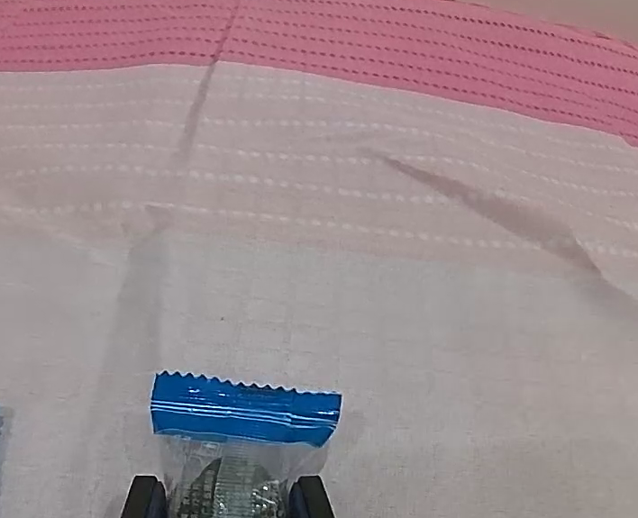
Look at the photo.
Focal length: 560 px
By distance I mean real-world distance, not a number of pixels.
The vector from point <551, 434> to point <54, 239> has a length of 17 cm.
The vector from point <378, 338> to point <13, 439> has a length of 10 cm.
The vector from point <389, 286> to point <122, 374> has a length of 8 cm.
Along the camera's viewing axis, point <53, 368> is 14 cm out.
Checking point <389, 286> against point <13, 439>, the one with less depth is point <13, 439>.
From the lens, point <54, 239> is about 17 cm away.
Measured from the camera, point <378, 338> is 16 cm away.
